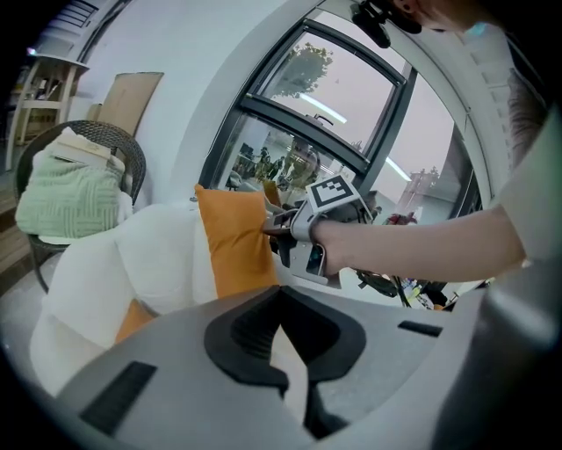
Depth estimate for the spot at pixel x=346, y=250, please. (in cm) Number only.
15.2
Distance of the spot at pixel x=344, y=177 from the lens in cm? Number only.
18.2
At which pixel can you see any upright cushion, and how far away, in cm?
x=233, y=242, 24.9 cm
